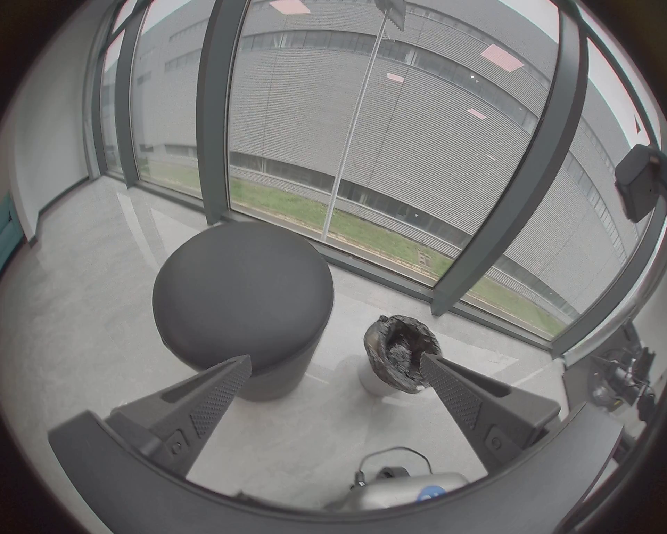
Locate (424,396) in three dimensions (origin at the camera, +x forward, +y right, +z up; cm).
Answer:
(56.1, 35.4, -49.7)

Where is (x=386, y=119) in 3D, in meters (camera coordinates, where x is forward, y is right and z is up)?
(0.558, 0.206, 0.577)

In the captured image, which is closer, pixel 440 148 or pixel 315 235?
pixel 440 148

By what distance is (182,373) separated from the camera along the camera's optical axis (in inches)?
16.93

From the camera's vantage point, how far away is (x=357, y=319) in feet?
2.50

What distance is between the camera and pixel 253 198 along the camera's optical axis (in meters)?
0.97

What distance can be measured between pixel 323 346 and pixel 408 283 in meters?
0.58

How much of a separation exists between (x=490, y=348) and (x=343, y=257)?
101.9 cm

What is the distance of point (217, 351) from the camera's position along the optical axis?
20.4 centimetres

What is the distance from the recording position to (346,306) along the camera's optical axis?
0.80 meters

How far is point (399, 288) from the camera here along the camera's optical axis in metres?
0.94

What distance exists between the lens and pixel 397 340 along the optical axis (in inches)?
21.09

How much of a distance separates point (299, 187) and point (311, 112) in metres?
0.36

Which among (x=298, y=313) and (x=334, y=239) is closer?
(x=298, y=313)

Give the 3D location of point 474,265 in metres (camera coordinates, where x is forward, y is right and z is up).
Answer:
(0.665, 0.618, 0.014)

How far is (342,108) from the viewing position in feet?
1.86

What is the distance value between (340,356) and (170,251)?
1.00m

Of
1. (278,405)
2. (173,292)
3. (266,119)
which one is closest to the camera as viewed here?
(173,292)

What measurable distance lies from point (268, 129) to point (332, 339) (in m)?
0.98

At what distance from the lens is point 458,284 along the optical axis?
74.6 cm

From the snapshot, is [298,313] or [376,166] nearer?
[298,313]

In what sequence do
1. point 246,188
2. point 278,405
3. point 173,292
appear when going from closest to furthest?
1. point 173,292
2. point 278,405
3. point 246,188

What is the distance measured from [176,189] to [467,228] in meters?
1.98
